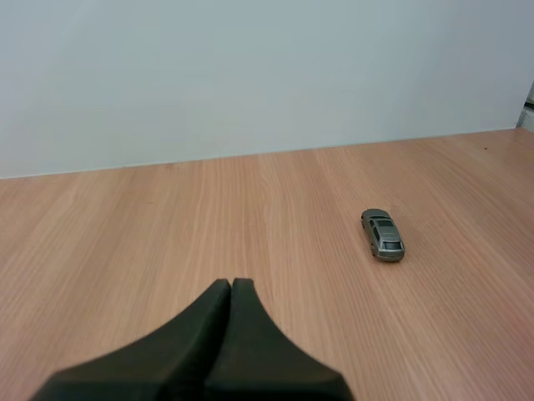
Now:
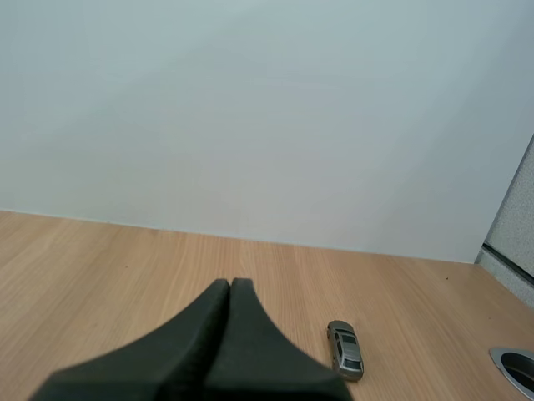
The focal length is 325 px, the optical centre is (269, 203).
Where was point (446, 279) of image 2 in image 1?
[485, 149]
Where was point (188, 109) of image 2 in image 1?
[165, 21]
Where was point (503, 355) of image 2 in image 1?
out of view
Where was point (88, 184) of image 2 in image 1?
[91, 132]
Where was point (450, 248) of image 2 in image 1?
[486, 116]
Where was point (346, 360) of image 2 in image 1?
[385, 243]
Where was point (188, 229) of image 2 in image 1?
[203, 156]
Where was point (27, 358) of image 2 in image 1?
[79, 296]
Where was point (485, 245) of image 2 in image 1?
[527, 104]
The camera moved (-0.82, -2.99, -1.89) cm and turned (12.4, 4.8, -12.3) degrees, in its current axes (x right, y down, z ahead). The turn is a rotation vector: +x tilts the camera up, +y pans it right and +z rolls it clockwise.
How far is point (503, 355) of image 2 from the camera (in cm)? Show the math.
In image 1: out of view, so can't triangulate
Depth ≈ 36.0 cm
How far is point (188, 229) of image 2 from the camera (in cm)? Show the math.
In image 1: (203, 156)
Lens distortion: small
With the camera's turn undone = (203, 156) rotated by (-12.4, -4.8, 12.3) degrees = (179, 210)
Disparity in y = 210 − 229 = -19 px
Pixels from centre = 210 − 203 = 7 px
Depth = (focal length × move down − pixels from centre × move ahead) ÷ disparity = (325 × (-2.99) − 7 × (-1.89)) ÷ (-19) = (-971.75 − (-13.23)) ÷ (-19) = -958.52 ÷ (-19) = 50.4 cm
